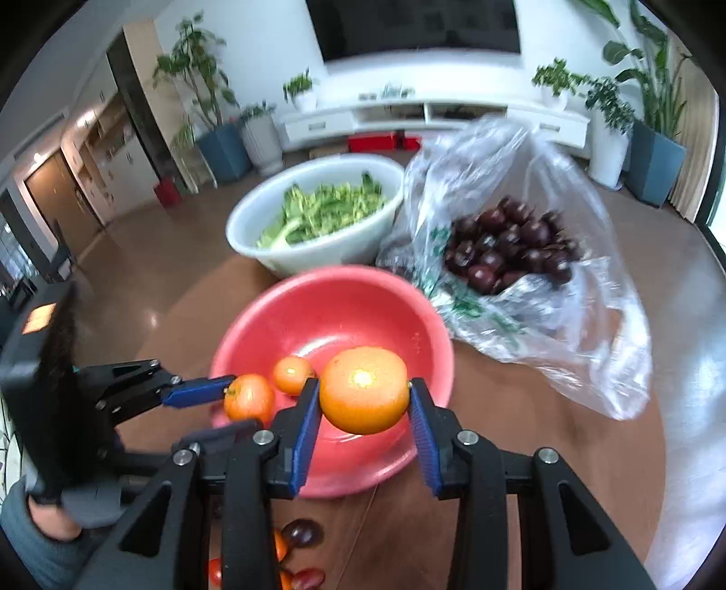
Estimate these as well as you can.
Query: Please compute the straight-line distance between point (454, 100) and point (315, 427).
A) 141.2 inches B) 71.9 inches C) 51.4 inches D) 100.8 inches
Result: B) 71.9 inches
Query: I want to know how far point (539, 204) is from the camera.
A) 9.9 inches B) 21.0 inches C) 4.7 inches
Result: A) 9.9 inches
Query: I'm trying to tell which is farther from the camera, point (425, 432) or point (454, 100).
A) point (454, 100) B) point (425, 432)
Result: A) point (454, 100)
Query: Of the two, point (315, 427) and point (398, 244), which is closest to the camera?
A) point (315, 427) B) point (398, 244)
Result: A) point (315, 427)
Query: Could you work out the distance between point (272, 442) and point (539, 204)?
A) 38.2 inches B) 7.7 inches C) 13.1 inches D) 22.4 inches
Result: C) 13.1 inches
